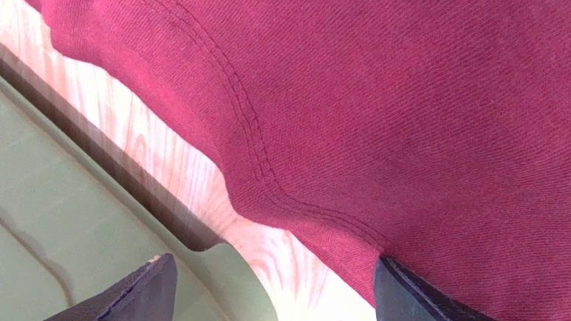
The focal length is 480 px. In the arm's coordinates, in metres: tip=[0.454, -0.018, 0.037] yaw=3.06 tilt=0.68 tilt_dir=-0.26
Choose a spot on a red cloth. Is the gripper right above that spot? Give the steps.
Red cloth: pixel (457, 101)
Where the gripper would land: (305, 241)
Error right in the picture ≈ 0.033 m
Error up in the picture ≈ 0.063 m
Picture right, in the arm's axes = (cos(yaw), sin(yaw)) = (cos(3.06), sin(3.06)) = (-0.997, 0.082)
Picture up, in the arm's axes = (-sin(yaw), cos(yaw)) = (-0.082, -0.997)
Move = error right * picture right + error up * picture up = 0.033 * (-0.997, 0.082) + 0.063 * (-0.082, -0.997) = (-0.038, -0.060) m
New position = tip + move = (0.454, -0.018) + (-0.038, -0.060) = (0.416, -0.078) m
Length of the move = sqrt((-0.038)^2 + (-0.060)^2) = 0.071 m
Lined up (within 0.02 m)? 0.071 >= 0.02, so no
